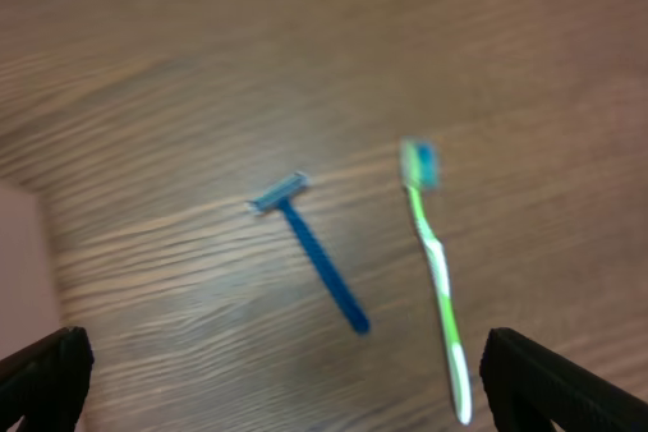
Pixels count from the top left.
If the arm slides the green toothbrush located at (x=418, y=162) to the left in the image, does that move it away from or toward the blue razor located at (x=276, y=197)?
toward
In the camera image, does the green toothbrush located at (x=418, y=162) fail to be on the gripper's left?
yes
